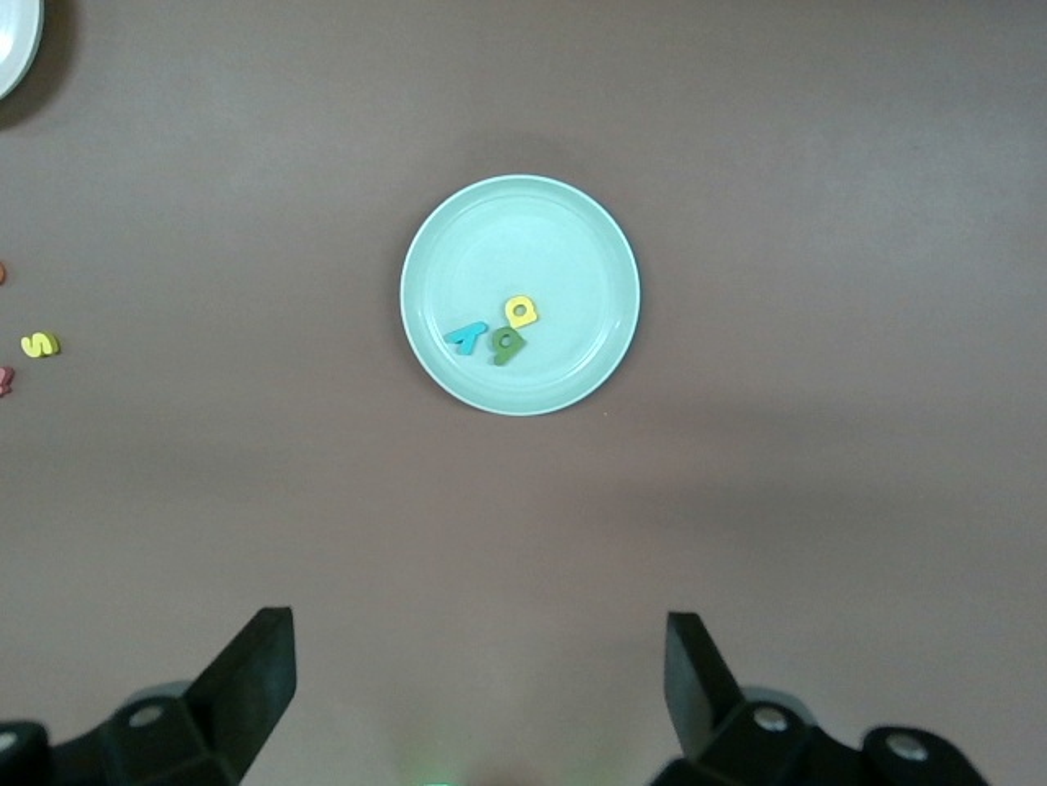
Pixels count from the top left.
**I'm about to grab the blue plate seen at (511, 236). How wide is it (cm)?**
19.7 cm

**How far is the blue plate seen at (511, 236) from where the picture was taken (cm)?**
53.3 cm

